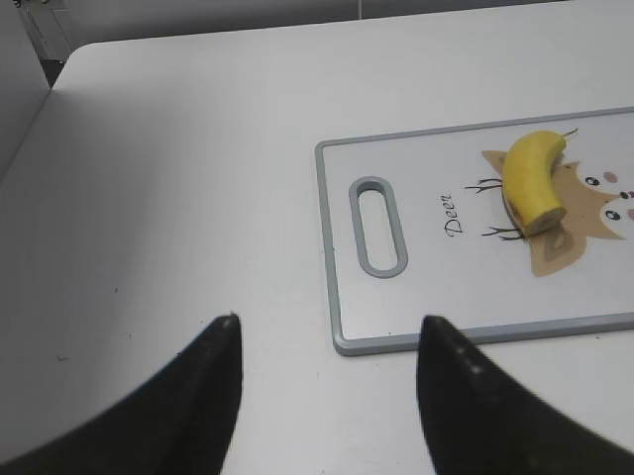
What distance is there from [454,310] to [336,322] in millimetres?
85

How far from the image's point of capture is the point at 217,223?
16.71 inches

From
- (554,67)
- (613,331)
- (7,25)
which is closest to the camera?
(613,331)

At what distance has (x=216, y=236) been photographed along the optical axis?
416 millimetres

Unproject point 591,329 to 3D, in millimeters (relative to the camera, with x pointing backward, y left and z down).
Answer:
(-337, -188, 74)

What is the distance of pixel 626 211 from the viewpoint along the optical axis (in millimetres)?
394

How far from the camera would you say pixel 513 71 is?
0.527 metres

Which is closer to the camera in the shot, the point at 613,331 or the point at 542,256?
the point at 613,331

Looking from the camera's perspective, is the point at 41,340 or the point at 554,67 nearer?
the point at 41,340

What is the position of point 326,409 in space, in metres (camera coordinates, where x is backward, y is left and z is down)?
(-0.318, -0.006, 0.123)

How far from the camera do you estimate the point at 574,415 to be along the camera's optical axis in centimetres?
30.5

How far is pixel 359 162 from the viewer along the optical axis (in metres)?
0.452

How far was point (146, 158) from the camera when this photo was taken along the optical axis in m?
0.485

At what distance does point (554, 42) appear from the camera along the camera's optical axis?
0.555m

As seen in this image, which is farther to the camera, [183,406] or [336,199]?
[336,199]

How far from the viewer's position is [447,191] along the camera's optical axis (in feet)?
1.385

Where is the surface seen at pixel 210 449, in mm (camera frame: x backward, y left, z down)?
(-94, 21, 44)

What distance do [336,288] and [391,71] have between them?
0.944ft

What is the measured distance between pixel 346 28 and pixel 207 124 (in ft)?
0.746

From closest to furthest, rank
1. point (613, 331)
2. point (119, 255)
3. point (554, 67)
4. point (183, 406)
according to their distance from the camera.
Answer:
point (183, 406), point (613, 331), point (119, 255), point (554, 67)

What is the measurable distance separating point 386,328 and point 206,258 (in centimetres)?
15.8

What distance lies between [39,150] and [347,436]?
417mm

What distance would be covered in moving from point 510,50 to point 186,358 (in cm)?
56.0
